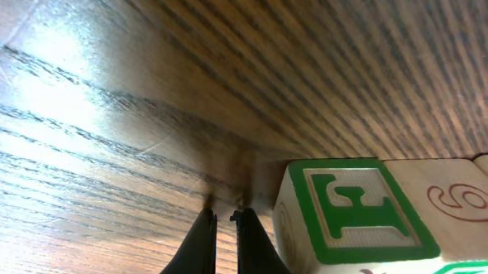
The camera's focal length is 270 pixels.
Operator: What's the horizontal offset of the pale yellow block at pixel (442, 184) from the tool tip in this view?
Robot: right by 6.7 cm
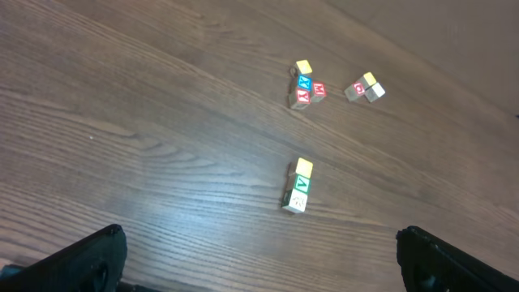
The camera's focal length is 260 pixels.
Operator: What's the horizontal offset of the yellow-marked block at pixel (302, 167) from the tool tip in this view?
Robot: right by 7.3 cm
